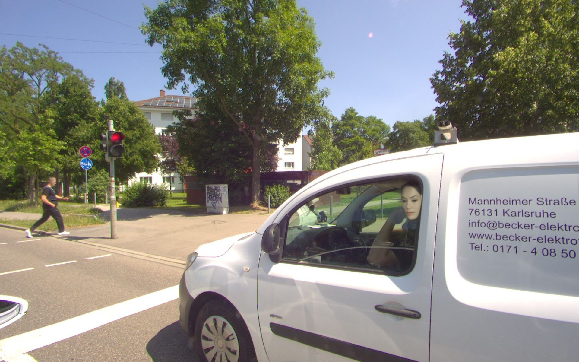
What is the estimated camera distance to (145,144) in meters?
29.5

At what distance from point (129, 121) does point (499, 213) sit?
35426 mm

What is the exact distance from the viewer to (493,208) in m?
1.45

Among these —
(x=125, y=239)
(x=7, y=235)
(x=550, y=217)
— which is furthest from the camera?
(x=7, y=235)

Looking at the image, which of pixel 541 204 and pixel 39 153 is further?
pixel 39 153

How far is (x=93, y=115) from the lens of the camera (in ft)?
111

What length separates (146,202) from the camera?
64.9ft

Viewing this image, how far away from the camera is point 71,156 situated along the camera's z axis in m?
30.1

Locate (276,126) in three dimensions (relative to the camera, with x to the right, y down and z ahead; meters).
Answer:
(-0.68, -3.08, 15.80)

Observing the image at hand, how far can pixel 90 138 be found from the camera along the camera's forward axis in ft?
104

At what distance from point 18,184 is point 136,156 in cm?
1731

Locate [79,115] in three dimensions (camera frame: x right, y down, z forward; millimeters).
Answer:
(-23130, -7521, 32596)

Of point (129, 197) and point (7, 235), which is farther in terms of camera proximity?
point (129, 197)

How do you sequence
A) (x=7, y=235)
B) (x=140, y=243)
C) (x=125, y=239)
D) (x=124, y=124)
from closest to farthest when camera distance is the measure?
1. (x=140, y=243)
2. (x=125, y=239)
3. (x=7, y=235)
4. (x=124, y=124)

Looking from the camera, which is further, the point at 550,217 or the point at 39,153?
the point at 39,153

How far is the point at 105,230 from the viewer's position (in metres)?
10.0

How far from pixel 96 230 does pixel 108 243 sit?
282cm

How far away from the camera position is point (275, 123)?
16.0m

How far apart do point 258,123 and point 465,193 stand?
47.9ft

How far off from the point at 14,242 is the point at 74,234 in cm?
145

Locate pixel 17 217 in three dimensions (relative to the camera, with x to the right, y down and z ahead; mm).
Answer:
(-13003, 1402, 14146)

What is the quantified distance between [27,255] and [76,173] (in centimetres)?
2689

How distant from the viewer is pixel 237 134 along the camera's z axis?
17.6 meters
